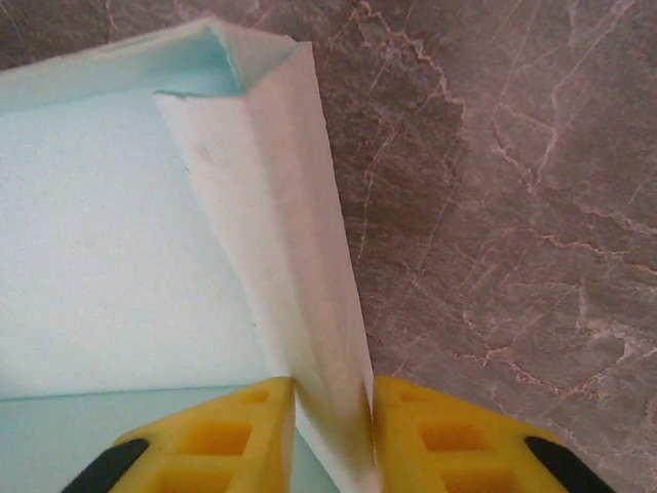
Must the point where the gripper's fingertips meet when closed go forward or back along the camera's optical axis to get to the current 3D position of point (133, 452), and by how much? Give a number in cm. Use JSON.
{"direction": "back", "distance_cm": 3.3}

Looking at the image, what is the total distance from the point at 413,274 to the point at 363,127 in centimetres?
4.2

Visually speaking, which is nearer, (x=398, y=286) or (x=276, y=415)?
(x=276, y=415)

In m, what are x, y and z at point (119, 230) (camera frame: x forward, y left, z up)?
(0.109, 0.058, 0.003)

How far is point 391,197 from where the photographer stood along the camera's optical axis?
9.9 centimetres

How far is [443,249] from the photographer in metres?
0.105

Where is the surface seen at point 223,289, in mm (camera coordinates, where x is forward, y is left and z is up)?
(116, 32, -13)

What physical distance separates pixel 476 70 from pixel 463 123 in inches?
0.44

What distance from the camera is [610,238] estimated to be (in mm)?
99

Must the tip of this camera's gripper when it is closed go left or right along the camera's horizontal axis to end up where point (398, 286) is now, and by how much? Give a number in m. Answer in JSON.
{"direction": "right", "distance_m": 0.018}

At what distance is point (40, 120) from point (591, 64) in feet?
0.400

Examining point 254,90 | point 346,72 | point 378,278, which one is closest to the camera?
point 254,90

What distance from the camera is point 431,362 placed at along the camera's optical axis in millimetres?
126

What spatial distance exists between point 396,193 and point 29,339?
0.135 m

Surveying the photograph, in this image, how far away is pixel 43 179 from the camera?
102 mm

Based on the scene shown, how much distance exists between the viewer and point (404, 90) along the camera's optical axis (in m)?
0.086

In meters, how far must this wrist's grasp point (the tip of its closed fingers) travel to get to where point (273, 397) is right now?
0.020

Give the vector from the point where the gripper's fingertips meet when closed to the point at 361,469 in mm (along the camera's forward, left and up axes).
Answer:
(5, -7, -20)

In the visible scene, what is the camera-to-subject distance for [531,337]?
0.118 meters

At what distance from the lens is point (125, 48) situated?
0.081 meters

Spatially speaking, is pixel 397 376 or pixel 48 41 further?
pixel 397 376

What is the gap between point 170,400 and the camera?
14.5cm

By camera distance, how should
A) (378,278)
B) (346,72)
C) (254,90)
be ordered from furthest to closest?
(378,278) → (346,72) → (254,90)

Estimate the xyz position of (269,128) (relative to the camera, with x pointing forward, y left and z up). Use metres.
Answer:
(0.067, 0.011, 0.019)

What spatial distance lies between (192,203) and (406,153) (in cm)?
5.4
